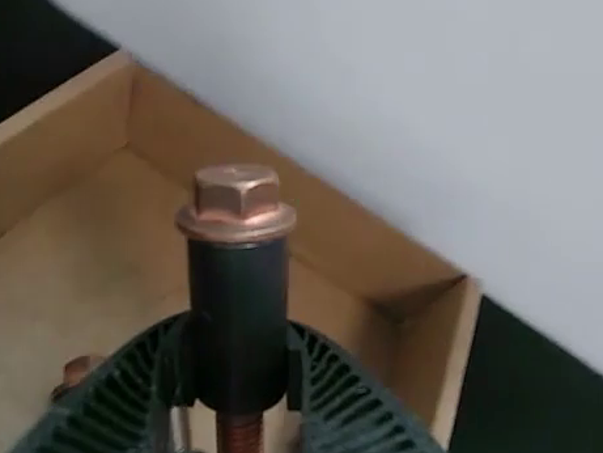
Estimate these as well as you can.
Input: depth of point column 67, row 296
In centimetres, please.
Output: 24.4cm.
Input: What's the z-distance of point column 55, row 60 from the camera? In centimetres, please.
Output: 33.6cm.
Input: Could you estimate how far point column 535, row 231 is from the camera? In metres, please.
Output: 0.302m.
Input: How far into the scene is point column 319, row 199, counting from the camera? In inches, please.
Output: 11.1in.
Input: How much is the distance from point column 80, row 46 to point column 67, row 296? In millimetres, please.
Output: 179mm.
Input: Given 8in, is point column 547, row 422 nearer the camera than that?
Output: No.
